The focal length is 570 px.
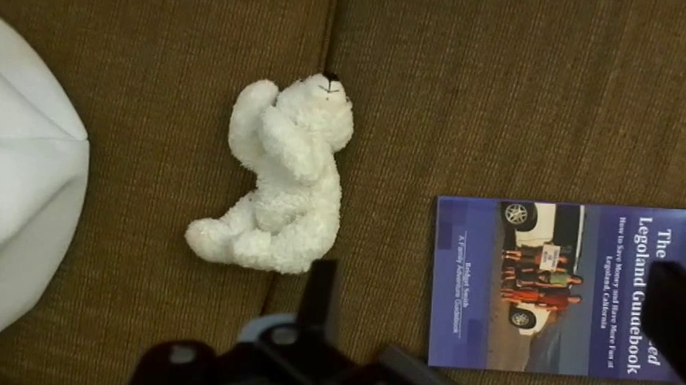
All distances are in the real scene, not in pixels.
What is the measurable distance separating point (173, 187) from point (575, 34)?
382 mm

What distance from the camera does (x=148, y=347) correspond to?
1.725 feet

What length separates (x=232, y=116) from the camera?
50.4 centimetres

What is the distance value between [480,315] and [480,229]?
0.252 ft

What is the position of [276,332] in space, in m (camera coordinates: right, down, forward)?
(-0.013, 0.028, 0.115)

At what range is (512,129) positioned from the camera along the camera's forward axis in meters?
0.50

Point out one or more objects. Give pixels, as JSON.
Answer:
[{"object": "remote", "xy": [425, 376]}]

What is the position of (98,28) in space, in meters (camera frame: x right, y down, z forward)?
(-0.218, -0.146, 0.534)

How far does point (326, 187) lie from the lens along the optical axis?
481 millimetres

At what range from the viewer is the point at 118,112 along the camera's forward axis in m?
0.53

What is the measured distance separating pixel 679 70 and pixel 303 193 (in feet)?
1.12

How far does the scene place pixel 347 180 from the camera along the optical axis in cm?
51.5

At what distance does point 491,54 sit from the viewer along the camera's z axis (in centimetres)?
50.0

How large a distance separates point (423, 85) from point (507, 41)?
8.3 centimetres

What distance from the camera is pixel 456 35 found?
1.657ft
